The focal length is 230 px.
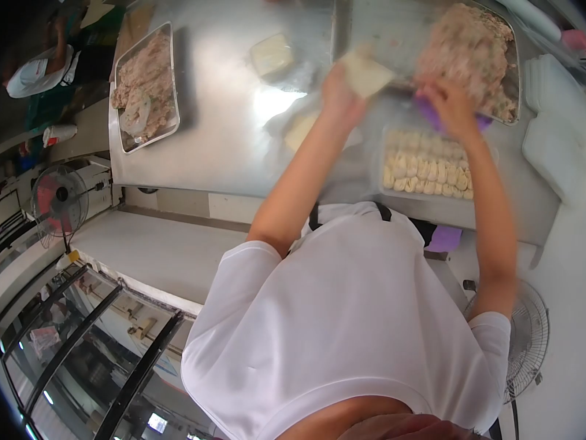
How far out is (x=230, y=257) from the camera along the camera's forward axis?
13.09 inches

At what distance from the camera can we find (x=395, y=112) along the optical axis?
448 millimetres

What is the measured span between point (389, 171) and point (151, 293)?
120.0 cm

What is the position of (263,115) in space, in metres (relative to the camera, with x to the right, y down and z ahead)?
(-0.077, -0.262, 0.523)

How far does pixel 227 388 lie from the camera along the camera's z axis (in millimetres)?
158

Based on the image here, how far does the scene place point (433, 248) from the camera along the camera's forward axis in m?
1.126

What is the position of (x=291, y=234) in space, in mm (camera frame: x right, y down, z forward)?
(-3, 25, 382)

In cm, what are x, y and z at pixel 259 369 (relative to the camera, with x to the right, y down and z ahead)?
(-3.3, 13.6, 17.2)

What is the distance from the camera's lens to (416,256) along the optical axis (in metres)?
0.311

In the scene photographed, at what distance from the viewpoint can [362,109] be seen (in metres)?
0.315

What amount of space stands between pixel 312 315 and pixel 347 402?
9.3cm

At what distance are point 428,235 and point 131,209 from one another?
250.2 cm

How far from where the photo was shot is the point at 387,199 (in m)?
0.560

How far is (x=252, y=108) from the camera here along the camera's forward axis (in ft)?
1.734

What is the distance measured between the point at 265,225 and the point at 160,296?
3.174ft

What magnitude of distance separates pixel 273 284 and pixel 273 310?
34 millimetres

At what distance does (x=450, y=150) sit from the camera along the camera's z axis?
42.6cm
